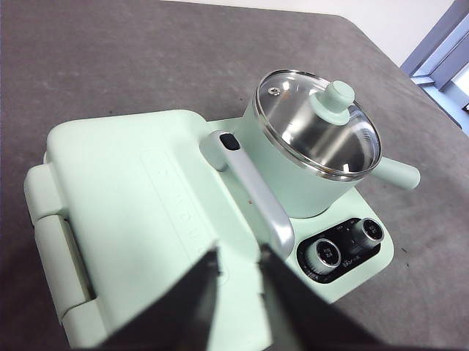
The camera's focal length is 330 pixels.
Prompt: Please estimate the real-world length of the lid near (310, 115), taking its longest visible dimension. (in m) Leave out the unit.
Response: 0.152

